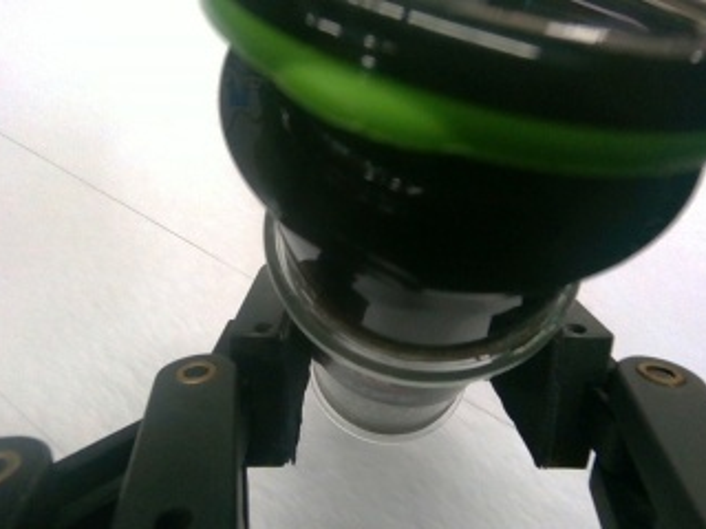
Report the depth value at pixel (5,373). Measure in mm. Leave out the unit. 192
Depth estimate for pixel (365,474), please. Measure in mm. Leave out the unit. 160
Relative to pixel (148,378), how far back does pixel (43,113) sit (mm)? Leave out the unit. 88
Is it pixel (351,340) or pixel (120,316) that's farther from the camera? pixel (120,316)
